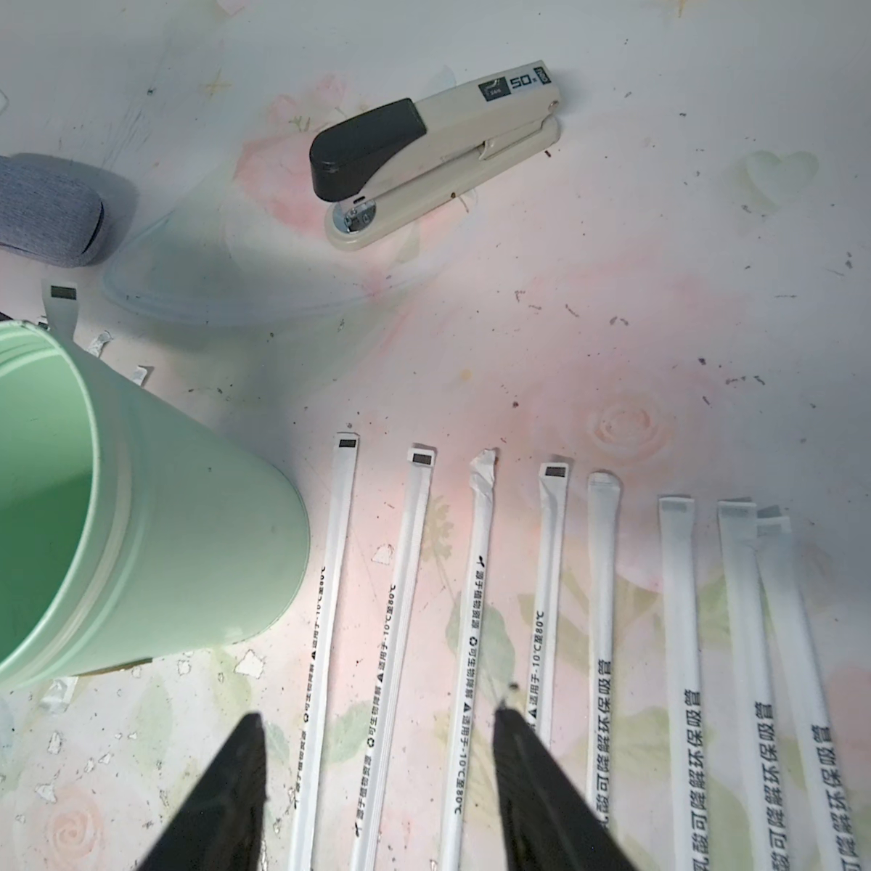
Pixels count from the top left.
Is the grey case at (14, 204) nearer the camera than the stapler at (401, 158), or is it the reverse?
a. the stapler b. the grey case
a. the stapler
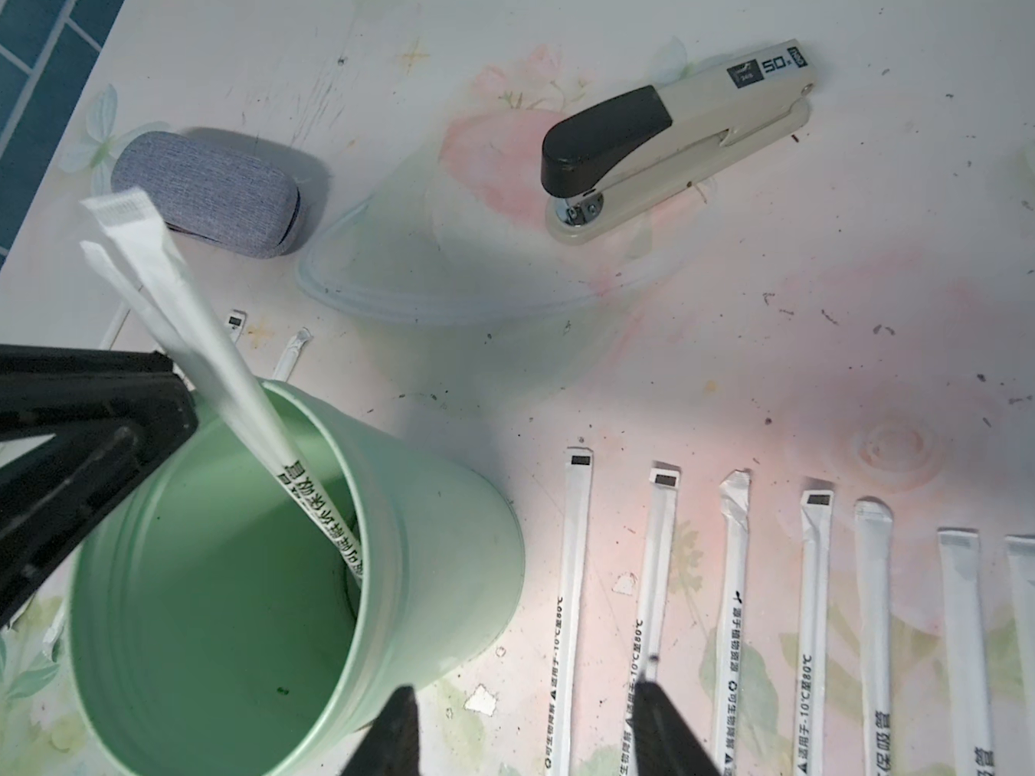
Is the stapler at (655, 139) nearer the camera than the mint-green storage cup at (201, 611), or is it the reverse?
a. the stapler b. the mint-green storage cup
b. the mint-green storage cup
